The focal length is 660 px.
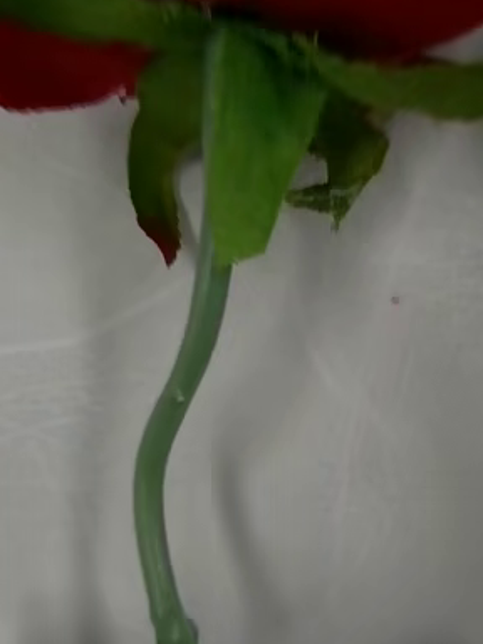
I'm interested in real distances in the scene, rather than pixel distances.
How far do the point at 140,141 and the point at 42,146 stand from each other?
2.1cm

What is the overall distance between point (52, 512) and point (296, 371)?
53mm

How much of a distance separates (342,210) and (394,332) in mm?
26

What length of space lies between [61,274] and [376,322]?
0.200ft

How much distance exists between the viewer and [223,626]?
0.409 feet

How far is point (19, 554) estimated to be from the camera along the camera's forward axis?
0.124m

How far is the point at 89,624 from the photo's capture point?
0.407 ft

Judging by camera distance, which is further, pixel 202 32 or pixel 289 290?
pixel 289 290

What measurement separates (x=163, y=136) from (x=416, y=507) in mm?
84

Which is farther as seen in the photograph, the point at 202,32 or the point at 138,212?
the point at 138,212

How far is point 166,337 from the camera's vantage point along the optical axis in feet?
0.416

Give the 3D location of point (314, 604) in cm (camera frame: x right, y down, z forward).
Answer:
(1.4, 5.5, 12.5)

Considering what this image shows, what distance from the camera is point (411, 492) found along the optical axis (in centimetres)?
12.6

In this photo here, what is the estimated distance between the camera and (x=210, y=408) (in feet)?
0.415

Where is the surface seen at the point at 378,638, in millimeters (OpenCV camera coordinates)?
(27, 62, 125)

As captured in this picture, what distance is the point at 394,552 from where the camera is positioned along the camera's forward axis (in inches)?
4.95

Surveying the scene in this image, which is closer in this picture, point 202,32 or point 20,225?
point 202,32

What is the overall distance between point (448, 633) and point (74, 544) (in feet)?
0.247

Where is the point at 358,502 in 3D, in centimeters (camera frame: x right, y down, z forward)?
(2.3, 3.5, 12.6)

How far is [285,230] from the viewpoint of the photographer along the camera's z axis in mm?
128

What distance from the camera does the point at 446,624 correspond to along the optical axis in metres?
0.125
